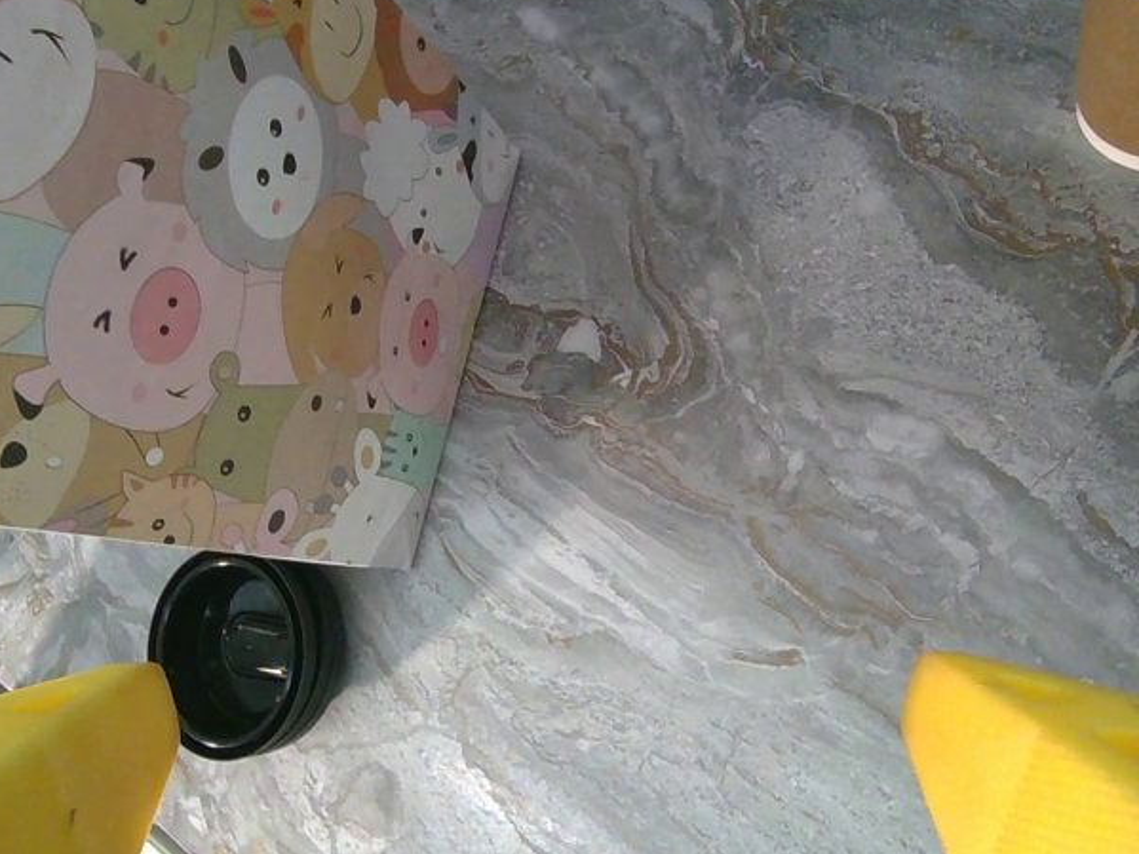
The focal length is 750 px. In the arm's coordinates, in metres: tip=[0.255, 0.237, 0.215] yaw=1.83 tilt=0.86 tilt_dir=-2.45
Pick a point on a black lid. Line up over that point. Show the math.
Black lid: at (246, 626)
Spot straight below the gripper: (786, 668)
Offset right in the image ≈ -0.228 m
Offset up in the image ≈ 0.020 m
Image right, in the arm's axes = (cos(yaw), sin(yaw)) = (cos(1.83), sin(1.83)) = (-0.256, 0.967)
Image up, in the arm's axes = (-sin(yaw), cos(yaw)) = (-0.967, -0.256)
Move = offset right × image right + offset up × image up = -0.228 × (-0.256, 0.967) + 0.020 × (-0.967, -0.256) = (0.039, -0.226) m
New position = tip + move = (0.255, 0.237) + (0.039, -0.226) = (0.294, 0.011) m
Length of the move = √(0.039² + (-0.226)²) = 0.229 m
Already lined up (within 0.02 m)? 0.229 ≥ 0.02, so no
